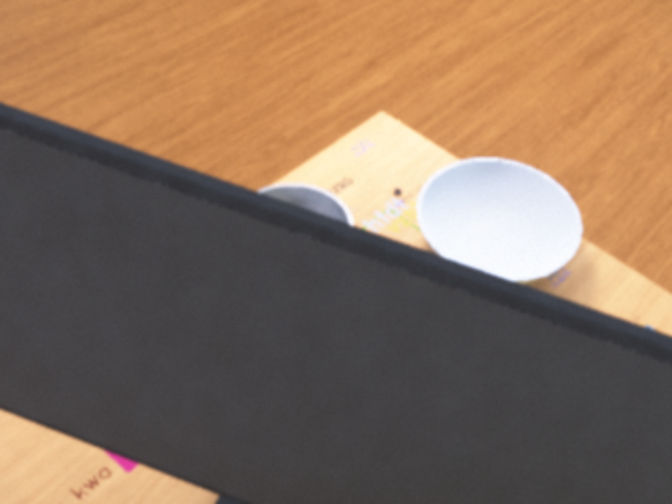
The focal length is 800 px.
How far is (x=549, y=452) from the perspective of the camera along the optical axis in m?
0.40

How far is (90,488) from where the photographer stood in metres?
0.74

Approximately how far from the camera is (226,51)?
2.53 metres

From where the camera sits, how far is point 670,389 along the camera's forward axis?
0.33 meters

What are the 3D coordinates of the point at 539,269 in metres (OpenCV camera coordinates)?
(0.234, 0.019, 0.902)

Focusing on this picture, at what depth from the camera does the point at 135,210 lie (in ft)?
1.31

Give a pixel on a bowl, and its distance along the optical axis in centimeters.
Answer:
(500, 218), 97.0 centimeters

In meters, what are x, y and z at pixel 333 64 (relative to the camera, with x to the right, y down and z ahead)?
(-0.003, -0.578, 2.512)

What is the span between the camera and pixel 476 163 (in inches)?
37.95

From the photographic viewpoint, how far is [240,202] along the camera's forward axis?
362 millimetres

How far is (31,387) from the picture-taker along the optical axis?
620mm

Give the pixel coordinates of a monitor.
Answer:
(358, 399)

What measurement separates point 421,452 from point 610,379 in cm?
15.0
